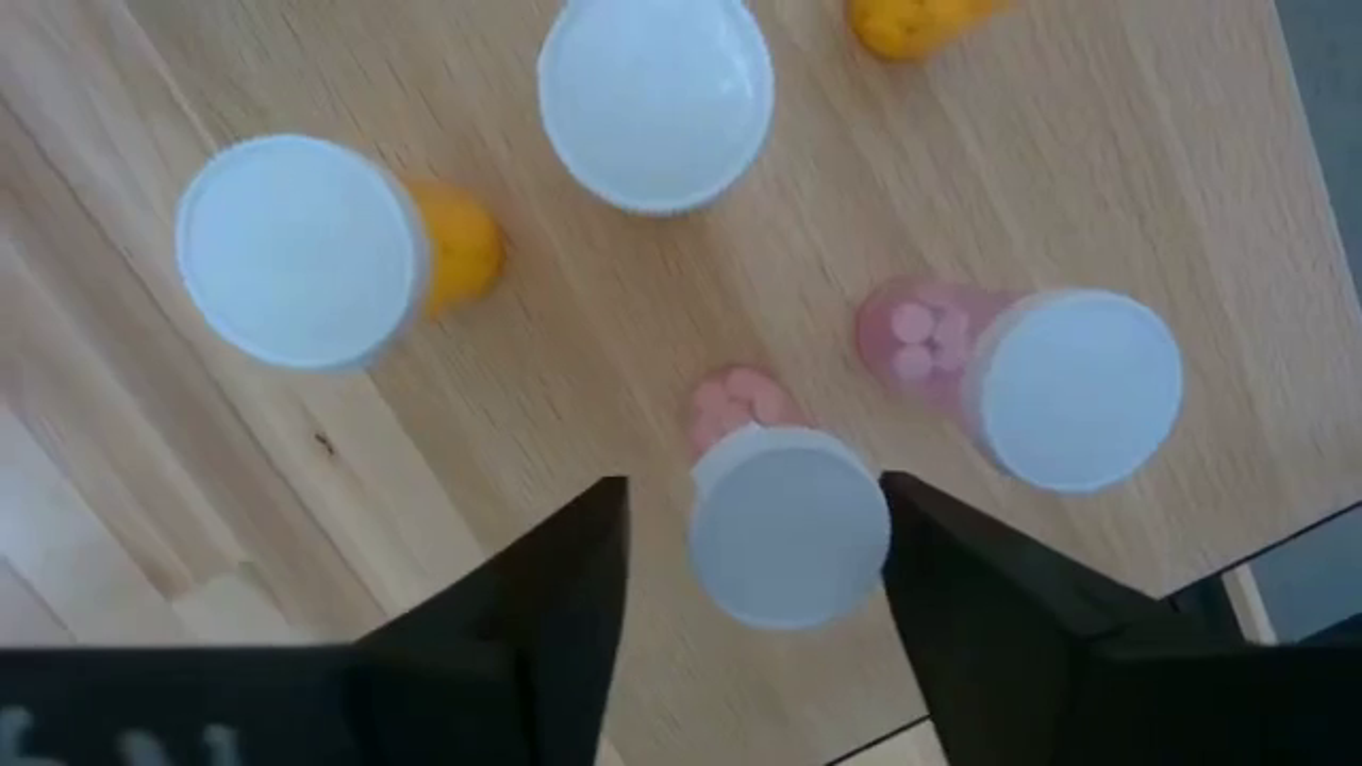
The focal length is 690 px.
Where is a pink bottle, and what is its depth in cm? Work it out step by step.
Location: (788, 528)
Edges: (696, 497), (882, 497)
Size in pixels = 882 - 696 = 186 px
Physical size: about 2.4 cm
Depth = focal length * physical size / size in pixels = 690 * 2.4 / 186 = 8.9 cm
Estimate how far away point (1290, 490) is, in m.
0.16
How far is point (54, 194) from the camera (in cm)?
26.5
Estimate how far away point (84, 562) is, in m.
0.30
